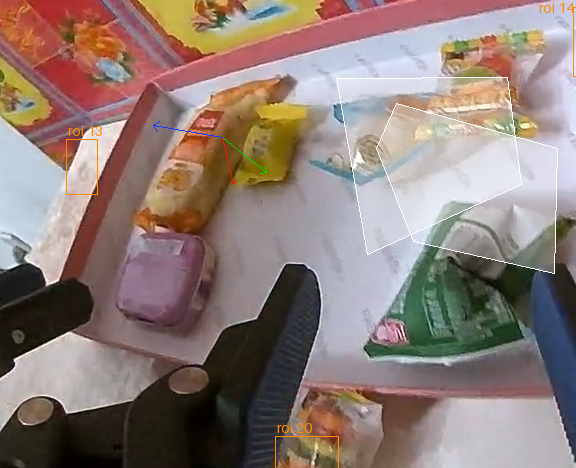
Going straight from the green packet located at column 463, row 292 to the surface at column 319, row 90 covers 17 cm.
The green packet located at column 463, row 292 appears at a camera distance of 15 cm.
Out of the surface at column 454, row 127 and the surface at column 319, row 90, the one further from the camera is the surface at column 319, row 90.
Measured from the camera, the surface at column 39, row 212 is 81 cm away.
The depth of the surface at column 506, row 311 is 15 cm.
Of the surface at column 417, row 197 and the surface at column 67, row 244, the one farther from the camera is the surface at column 67, row 244.
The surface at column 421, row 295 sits 16 cm from the camera.
